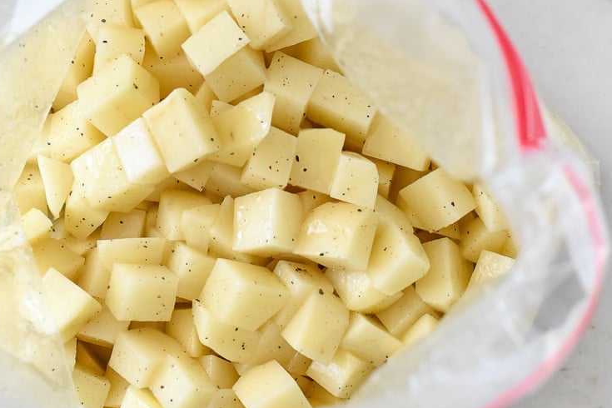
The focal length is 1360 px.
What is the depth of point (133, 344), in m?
0.373
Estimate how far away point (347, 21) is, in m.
0.338
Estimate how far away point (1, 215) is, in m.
0.375
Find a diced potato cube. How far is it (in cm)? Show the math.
Position in the image: (337, 236)
Edge pixels: (296, 240), (375, 231)
Span in the image = √((375 − 296)² + (240 − 231)²) = 80 px
Real span ≈ 2.1 cm
Depth = focal length × real span / span in the image = 1360 × 2.1 / 80 = 35.7 cm
